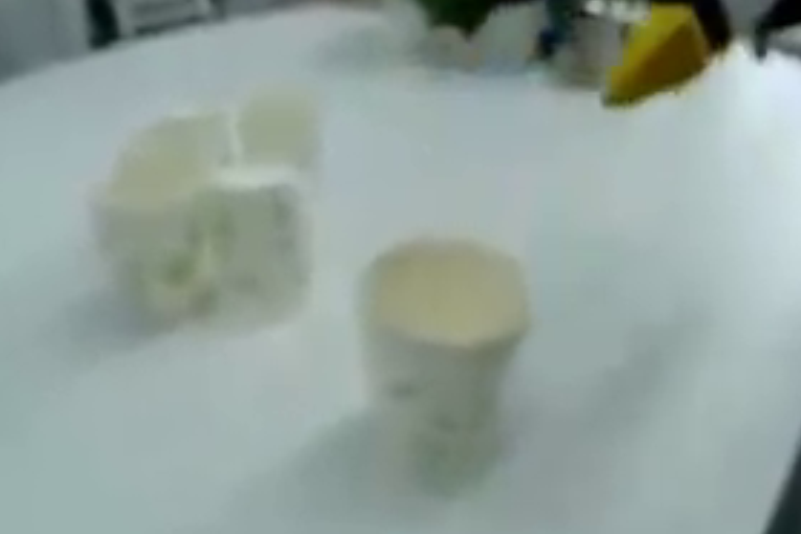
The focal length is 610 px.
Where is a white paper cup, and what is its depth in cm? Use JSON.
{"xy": [443, 297], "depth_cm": 25.1}
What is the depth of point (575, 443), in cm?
28.8
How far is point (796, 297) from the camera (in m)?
0.382
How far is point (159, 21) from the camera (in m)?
2.613
